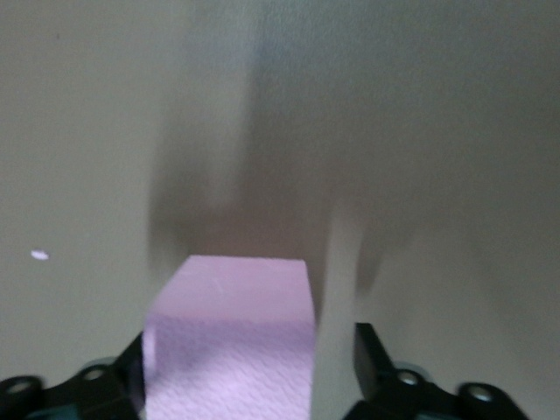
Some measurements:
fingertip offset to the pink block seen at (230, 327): 1 cm to the left, then 3 cm up, then 5 cm back
